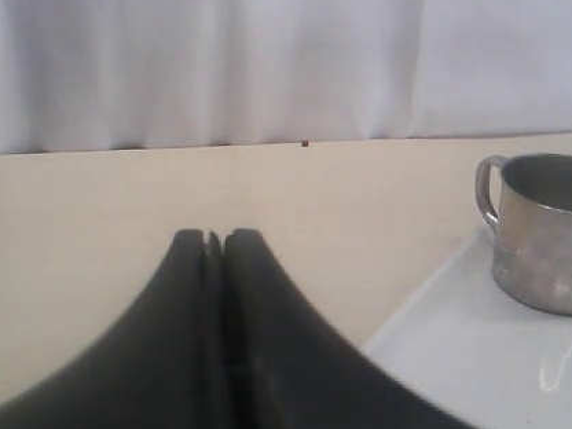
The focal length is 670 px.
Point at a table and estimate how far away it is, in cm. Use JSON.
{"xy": [105, 201], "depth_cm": 59.5}
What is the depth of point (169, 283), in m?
0.093
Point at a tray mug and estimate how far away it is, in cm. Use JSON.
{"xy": [557, 237], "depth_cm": 41.7}
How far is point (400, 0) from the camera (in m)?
0.642
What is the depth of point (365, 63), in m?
0.667
